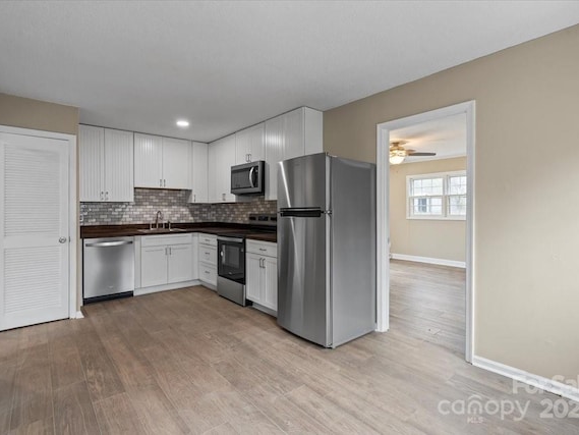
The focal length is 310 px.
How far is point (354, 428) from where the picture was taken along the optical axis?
1.75 metres

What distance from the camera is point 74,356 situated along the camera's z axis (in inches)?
104

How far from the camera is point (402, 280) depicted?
5.51 meters

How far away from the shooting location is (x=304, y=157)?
2.91 metres

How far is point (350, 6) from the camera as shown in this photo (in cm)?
184

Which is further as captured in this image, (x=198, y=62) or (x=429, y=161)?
(x=429, y=161)

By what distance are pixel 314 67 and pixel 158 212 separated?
3836mm

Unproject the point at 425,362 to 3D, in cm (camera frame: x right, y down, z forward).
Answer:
(113, 119, 253)

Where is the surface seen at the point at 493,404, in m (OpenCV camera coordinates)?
(1.31, 1.21, 1.97)

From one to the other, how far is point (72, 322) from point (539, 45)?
16.3 feet

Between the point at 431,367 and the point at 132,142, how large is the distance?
485 cm

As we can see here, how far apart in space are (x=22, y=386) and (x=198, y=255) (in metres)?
2.89

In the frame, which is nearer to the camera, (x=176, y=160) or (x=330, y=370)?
(x=330, y=370)

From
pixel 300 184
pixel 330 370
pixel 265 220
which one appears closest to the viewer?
pixel 330 370

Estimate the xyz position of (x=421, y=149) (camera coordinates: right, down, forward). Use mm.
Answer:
(2738, -1410, 6341)

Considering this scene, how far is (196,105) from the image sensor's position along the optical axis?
141 inches

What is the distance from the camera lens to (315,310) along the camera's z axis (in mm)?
2818

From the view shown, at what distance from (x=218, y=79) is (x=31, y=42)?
4.47 ft

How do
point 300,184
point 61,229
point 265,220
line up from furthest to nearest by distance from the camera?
point 265,220 → point 61,229 → point 300,184

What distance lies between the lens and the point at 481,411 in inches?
75.5

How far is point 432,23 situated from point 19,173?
13.3 ft

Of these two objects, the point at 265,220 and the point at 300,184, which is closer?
the point at 300,184

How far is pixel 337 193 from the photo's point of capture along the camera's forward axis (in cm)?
280
